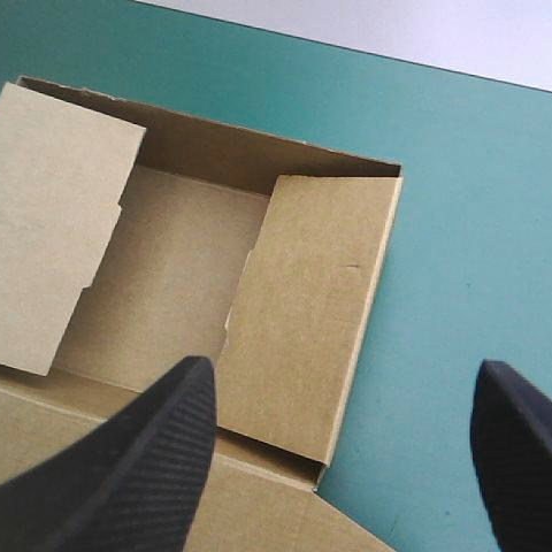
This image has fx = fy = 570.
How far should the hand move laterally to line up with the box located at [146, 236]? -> Left: 7 inches
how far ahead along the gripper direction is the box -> Approximately 14 inches
